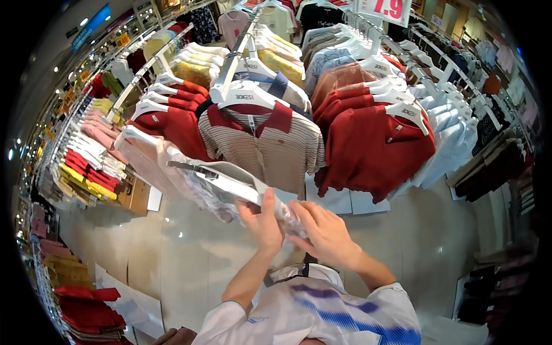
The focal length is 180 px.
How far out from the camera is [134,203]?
1455 mm

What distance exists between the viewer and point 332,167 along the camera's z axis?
63.9 cm

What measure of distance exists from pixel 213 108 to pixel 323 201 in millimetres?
1441

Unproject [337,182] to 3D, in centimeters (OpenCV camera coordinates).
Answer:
(26.1, 3.1, 76.9)

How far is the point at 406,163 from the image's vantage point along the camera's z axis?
1.903ft

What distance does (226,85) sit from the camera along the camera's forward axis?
0.28m

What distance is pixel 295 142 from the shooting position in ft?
1.70

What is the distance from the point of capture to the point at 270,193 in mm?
284

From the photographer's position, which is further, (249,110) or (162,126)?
(162,126)

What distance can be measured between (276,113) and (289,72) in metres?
0.27

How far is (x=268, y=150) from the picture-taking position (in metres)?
0.62

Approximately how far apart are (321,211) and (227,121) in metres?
0.38

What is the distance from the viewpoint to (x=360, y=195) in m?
1.60

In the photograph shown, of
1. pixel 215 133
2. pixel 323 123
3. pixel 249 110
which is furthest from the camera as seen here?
pixel 215 133

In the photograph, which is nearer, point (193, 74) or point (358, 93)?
point (358, 93)

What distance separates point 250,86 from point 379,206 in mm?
1668

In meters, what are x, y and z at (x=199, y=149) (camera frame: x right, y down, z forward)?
(-0.325, -0.104, 0.657)

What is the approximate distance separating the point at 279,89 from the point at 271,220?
0.43 meters

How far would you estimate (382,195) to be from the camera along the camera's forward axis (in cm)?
82.5

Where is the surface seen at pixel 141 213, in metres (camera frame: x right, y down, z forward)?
(-1.588, 0.442, 1.547)

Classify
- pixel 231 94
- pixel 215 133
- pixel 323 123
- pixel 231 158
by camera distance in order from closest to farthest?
pixel 231 94, pixel 323 123, pixel 215 133, pixel 231 158

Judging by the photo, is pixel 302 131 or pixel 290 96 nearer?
pixel 302 131

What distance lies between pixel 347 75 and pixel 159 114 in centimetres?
69.8
